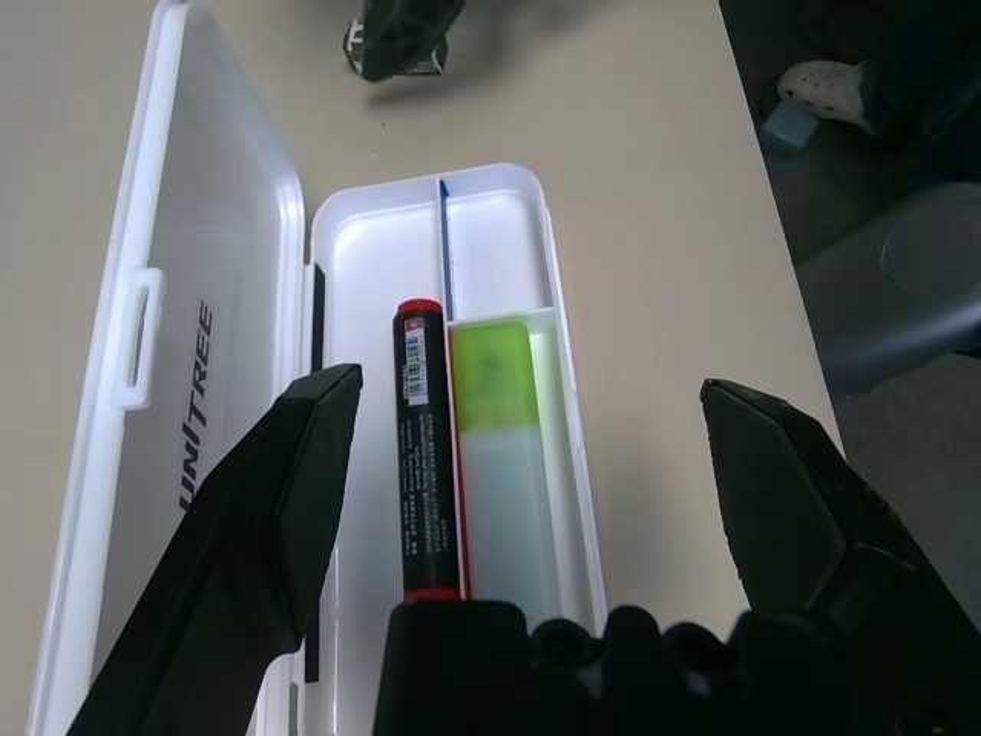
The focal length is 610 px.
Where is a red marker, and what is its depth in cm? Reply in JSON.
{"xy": [423, 477], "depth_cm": 18.4}
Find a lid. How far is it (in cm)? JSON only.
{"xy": [186, 385], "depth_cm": 14.6}
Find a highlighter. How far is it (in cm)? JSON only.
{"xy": [500, 462], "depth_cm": 18.6}
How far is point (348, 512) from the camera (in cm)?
19.4
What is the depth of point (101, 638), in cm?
10.5
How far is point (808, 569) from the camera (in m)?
0.083
